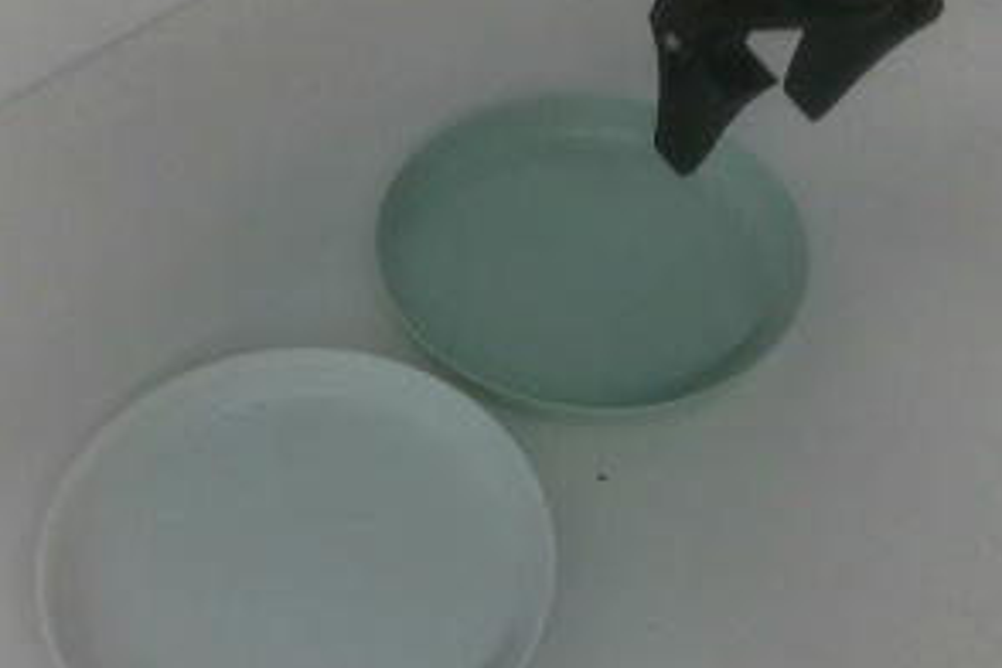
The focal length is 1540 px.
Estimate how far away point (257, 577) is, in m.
0.57
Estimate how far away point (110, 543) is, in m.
0.58
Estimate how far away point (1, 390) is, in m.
0.62
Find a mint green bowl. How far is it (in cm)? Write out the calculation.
Pixel: (591, 274)
Edges: (380, 253), (806, 253)
Apparent size = 806 - 380 = 426 px
True size ≈ 18.1 cm
Distance from the camera = focal length · true size / apparent size = 1540 · 18.1 / 426 = 65.4 cm
